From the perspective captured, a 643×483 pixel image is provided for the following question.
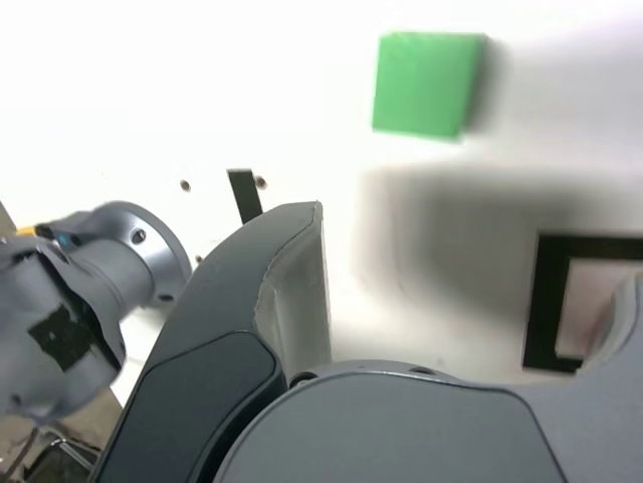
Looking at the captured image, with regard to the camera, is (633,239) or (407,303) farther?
(407,303)

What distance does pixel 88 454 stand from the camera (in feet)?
5.456

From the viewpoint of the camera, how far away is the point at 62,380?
0.861 feet

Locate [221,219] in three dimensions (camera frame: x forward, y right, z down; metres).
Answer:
(0.292, -0.072, -0.016)

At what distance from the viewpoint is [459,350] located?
275 mm

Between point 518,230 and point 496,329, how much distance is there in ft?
0.243

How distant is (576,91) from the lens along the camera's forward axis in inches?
6.93

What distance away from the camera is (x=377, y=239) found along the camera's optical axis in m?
0.253

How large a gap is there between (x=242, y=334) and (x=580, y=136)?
7.46 inches

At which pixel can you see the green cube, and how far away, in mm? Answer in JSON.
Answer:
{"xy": [426, 83], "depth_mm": 161}

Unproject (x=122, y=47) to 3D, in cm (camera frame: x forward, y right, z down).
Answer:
(24.8, -12.5, -12.4)

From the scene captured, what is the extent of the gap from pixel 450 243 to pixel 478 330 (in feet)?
0.227

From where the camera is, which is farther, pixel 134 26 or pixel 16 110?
pixel 16 110

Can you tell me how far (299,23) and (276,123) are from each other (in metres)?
0.056

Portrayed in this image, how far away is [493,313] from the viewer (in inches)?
9.85

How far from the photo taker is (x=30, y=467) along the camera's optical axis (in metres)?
1.635

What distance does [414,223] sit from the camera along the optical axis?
238mm

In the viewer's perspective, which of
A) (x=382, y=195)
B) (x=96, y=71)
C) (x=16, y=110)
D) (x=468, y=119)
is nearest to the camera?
(x=468, y=119)
